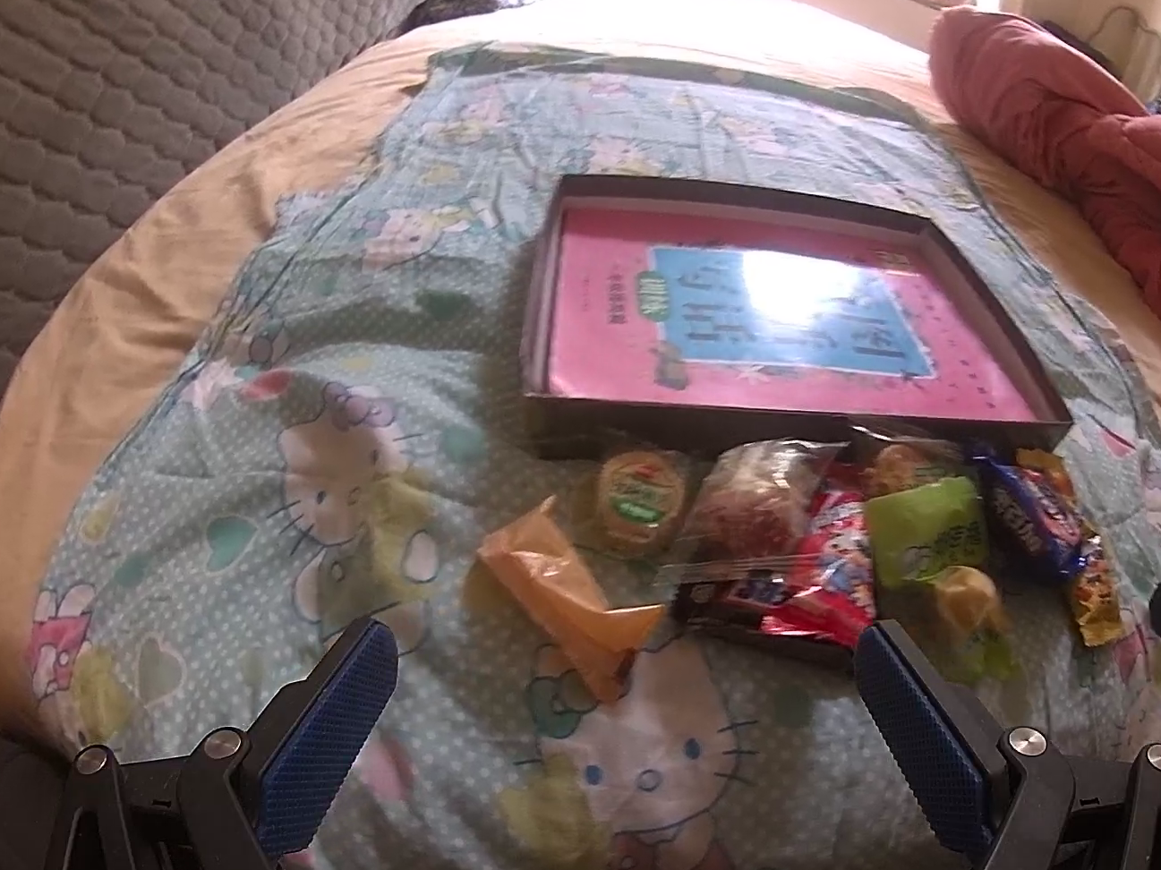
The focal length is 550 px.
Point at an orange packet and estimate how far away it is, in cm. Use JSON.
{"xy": [532, 557], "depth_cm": 18.4}
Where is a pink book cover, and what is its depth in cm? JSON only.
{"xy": [670, 306], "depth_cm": 30.6}
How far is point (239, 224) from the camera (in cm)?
32.8
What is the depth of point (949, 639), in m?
0.186
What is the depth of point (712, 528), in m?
0.189
